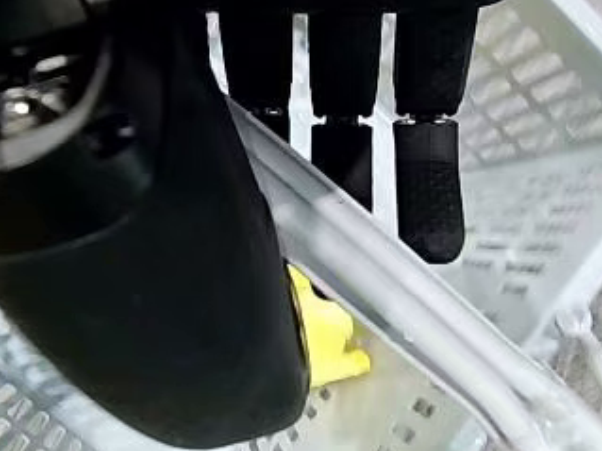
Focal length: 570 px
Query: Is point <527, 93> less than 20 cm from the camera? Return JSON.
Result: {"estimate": false}
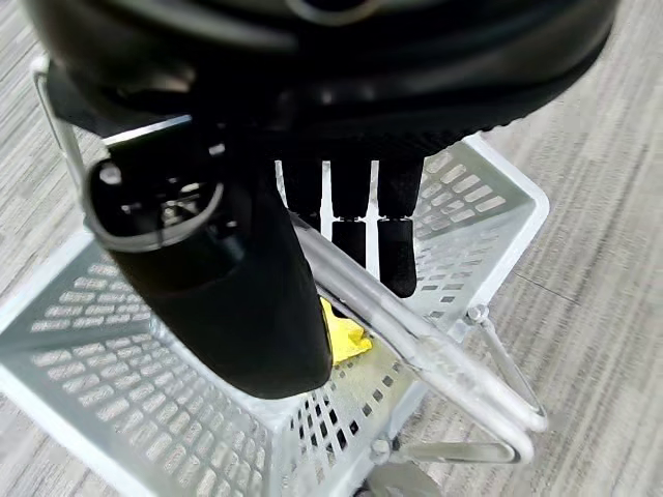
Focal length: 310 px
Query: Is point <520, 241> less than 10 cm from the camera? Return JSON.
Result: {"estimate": false}
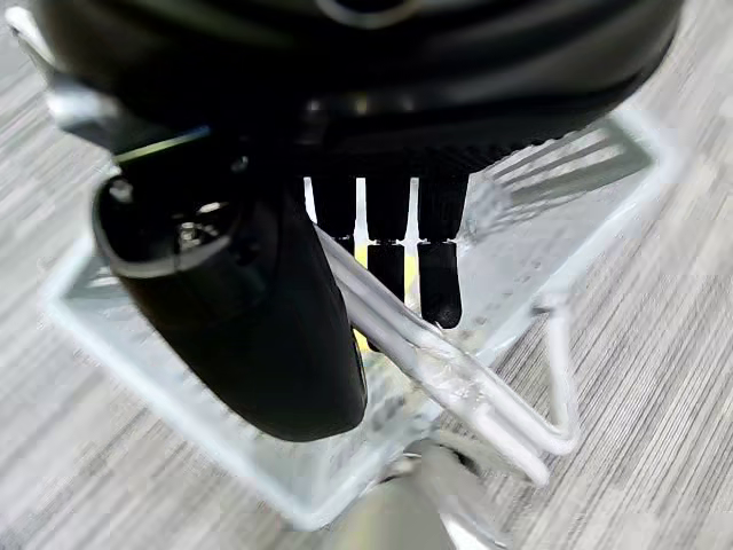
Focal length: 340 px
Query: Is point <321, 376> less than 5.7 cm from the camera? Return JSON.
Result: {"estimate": false}
